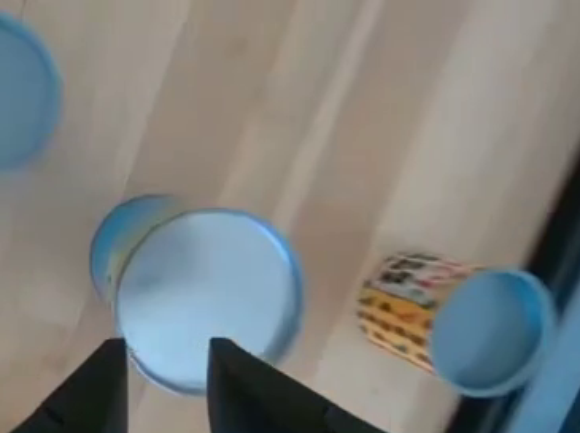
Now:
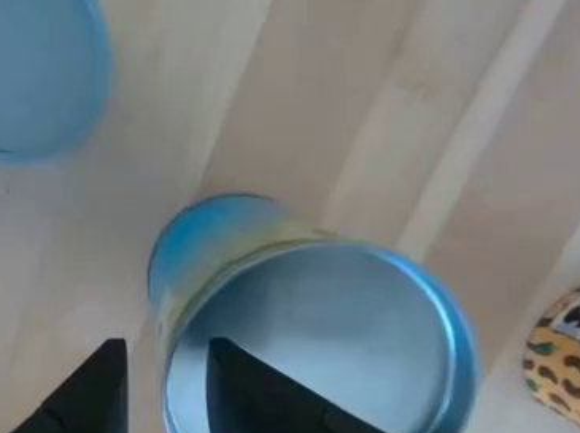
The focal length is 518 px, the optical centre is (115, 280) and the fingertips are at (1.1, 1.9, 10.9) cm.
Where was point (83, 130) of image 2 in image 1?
[40, 147]
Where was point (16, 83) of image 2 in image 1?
out of view
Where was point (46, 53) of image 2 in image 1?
[13, 88]
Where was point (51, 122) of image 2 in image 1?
[16, 140]
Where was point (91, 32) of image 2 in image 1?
[47, 74]
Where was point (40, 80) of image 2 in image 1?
[7, 108]
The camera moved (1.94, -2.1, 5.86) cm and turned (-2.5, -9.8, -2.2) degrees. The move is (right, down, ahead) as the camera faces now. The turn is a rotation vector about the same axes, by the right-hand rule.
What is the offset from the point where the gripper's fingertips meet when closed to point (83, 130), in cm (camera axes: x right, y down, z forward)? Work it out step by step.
Same point in image 1: (40, 147)
Lens distortion: small
Corrected for the turn = (40, 147) rotated by (2.5, 9.8, 2.2) degrees = (134, 123)
Disparity in x = 134 - 83 = 51 px
Pixels from centre = 134 - 115 = 19 px
Depth = (focal length × move right - pixels from centre × move ahead) / disparity = (518 × 1.94 - 19 × 5.86) / 51 = (1004.92 - 111.34) / 51 = 893.58 / 51 = 17.5 cm
Right of the camera = (x - centre x) × depth / focal length = (83 - 115) × 17.5 / 518 = -1.1 cm
Down from the camera = (y - centre y) × depth / focal length = (130 - 280) × 17.5 / 518 = -5.1 cm
Offset = (right, down, depth) - fingertips = (-1.1, -5.1, 17.5) - (1.1, 1.9, 10.9) = (-2.2, -7.0, 6.6) cm
Would the fingertips close on that exact spot? no
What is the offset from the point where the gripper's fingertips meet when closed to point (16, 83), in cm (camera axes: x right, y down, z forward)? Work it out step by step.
Same point in image 1: out of view, so can't triangulate
Depth by eye ≈ 16.7 cm
Right of the camera = (x - centre x) × depth / focal length = (16 - 115) × 16.7 / 518 = -3.2 cm
Down from the camera = (y - centre y) × depth / focal length = (83 - 280) × 16.7 / 518 = -6.4 cm
Offset = (right, down, depth) - fingertips = (-3.2, -6.4, 16.7) - (1.1, 1.9, 10.9) = (-4.3, -8.3, 5.8) cm
Would the fingertips close on that exact spot? no
